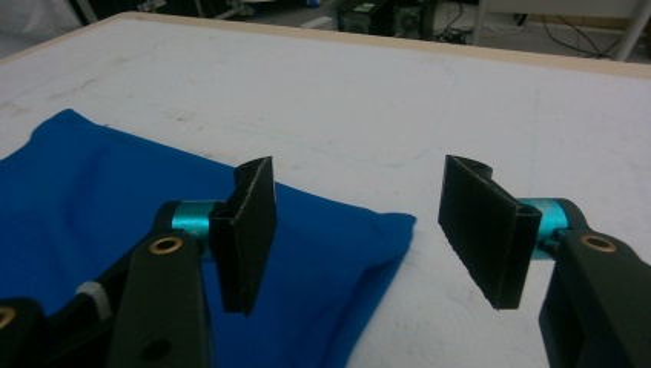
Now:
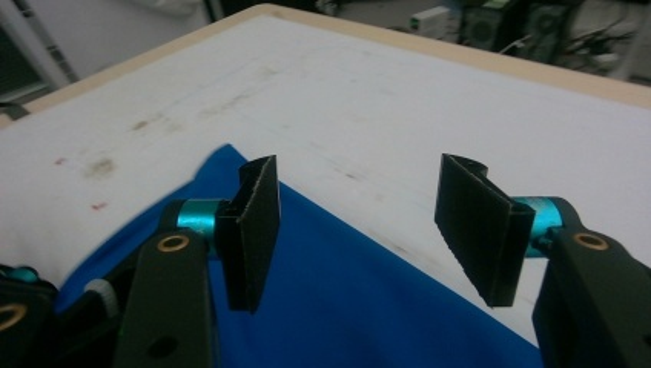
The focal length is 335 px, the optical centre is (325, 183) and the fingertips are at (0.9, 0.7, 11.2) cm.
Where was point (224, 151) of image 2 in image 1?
[64, 114]
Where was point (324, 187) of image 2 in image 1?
[157, 129]
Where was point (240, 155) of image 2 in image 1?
[82, 117]
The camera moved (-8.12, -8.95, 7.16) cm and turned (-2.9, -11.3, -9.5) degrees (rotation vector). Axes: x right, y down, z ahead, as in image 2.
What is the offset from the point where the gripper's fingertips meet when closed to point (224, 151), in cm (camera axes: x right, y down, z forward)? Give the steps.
Same point in image 1: (64, 114)
Lens distortion: small
Corrected for the turn = (64, 114) rotated by (2.9, 11.3, 9.5) degrees = (168, 72)
Shift in y = 72 - 151 = -79 px
Pixels from centre = 72 - 183 = -111 px
Depth = (focal length * move down - pixels from centre * move ahead) / shift = (335 * (-8.95) - (-111) * 7.16) / (-79) = (-2998.25 - (-794.76)) / (-79) = -2203.49 / (-79) = 27.9 cm
Right of the camera = (x - centre x) * depth / focal length = (224 - 325) * 27.9 / 335 = -8.4 cm
Down from the camera = (y - centre y) * depth / focal length = (151 - 183) * 27.9 / 335 = -2.7 cm
Offset = (right, down, depth) - fingertips = (-8.4, -2.7, 27.9) - (0.9, 0.7, 11.2) = (-9.3, -3.4, 16.7) cm
Would closing now pinch that exact spot? no
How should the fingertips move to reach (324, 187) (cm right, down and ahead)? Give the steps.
Same point in image 1: (157, 129)
Lens distortion: small
Corrected for the turn = (157, 129) rotated by (2.9, 11.3, 9.5) degrees = (243, 96)
Shift in y = 96 - 187 = -91 px
Pixels from centre = 96 - 183 = -87 px
Depth = (focal length * move down - pixels from centre * move ahead) / shift = (335 * (-8.95) - (-87) * 7.16) / (-91) = (-2998.25 - (-622.92)) / (-91) = -2375.33 / (-91) = 26.1 cm
Right of the camera = (x - centre x) * depth / focal length = (324 - 325) * 26.1 / 335 = -0.1 cm
Down from the camera = (y - centre y) * depth / focal length = (187 - 183) * 26.1 / 335 = 0.3 cm
Offset = (right, down, depth) - fingertips = (-0.1, 0.3, 26.1) - (0.9, 0.7, 11.2) = (-1.0, -0.4, 14.9) cm
Would closing now pinch that exact spot? no
